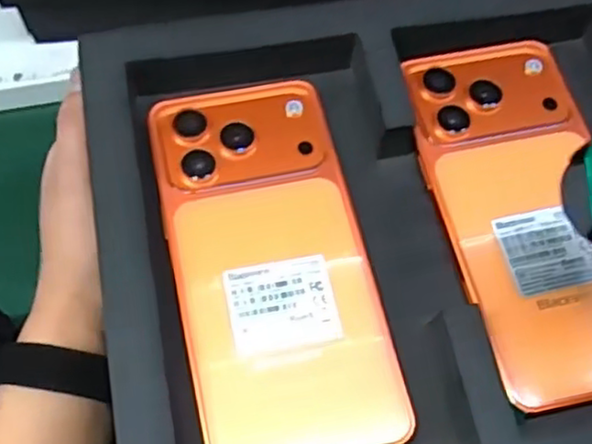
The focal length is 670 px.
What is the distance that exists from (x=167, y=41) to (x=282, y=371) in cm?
15.5

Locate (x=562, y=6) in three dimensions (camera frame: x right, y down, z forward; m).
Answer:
(0.126, -0.101, 0.334)

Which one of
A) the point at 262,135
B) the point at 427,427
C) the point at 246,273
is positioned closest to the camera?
the point at 427,427

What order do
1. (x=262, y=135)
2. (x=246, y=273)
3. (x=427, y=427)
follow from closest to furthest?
1. (x=427, y=427)
2. (x=246, y=273)
3. (x=262, y=135)

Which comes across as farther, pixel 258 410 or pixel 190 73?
pixel 190 73

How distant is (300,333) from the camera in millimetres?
255

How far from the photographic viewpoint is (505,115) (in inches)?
12.12

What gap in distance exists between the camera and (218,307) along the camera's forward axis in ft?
0.840

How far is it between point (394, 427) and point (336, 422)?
21 mm

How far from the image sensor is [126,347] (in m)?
0.235

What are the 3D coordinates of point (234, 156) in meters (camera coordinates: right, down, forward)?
(-0.026, -0.027, 0.287)

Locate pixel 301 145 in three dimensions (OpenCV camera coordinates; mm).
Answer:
(2, -32, 293)

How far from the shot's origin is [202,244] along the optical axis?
0.880 ft

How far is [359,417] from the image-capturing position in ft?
0.795

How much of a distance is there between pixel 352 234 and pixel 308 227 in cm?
1.8

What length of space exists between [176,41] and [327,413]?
0.174 m

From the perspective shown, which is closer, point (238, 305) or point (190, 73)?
point (238, 305)

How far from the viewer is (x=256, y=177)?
286 millimetres

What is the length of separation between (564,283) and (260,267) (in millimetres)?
123

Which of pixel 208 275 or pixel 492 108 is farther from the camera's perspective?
pixel 492 108

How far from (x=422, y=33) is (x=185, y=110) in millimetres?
125

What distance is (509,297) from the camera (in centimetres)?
26.7

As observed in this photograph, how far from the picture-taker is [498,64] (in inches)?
12.56
